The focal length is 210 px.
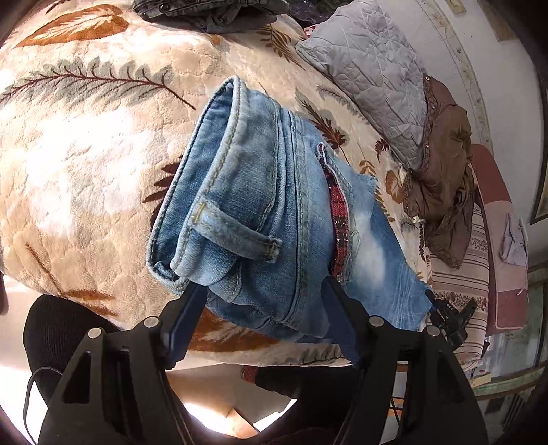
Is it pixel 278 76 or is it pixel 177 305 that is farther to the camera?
pixel 278 76

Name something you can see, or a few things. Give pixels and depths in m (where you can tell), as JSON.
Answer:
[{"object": "grey quilted pillow", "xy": [370, 75], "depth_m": 0.365}, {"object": "cream leaf-patterned blanket", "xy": [85, 164], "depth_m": 0.102}, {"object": "brown garment", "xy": [441, 164]}]

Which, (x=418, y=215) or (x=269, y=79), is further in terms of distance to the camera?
(x=418, y=215)

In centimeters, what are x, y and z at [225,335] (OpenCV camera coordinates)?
(-3.1, 9.3, 15.7)

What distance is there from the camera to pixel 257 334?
172 mm

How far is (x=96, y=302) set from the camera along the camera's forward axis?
107 mm

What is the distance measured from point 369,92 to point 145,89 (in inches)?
19.77

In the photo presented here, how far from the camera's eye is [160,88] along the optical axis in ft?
0.452

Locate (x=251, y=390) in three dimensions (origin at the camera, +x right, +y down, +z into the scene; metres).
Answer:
(-0.038, 0.549, 0.534)

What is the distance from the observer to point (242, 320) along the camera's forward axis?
0.485 ft

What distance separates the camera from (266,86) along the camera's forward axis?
243 millimetres

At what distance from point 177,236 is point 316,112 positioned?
305 millimetres

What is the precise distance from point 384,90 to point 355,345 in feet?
1.864

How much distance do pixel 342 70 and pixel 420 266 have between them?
601 millimetres

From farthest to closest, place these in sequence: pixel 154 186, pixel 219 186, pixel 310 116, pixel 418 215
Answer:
pixel 418 215
pixel 310 116
pixel 154 186
pixel 219 186

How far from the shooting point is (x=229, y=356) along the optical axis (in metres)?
0.165

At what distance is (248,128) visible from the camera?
0.397 feet

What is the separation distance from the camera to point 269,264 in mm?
121
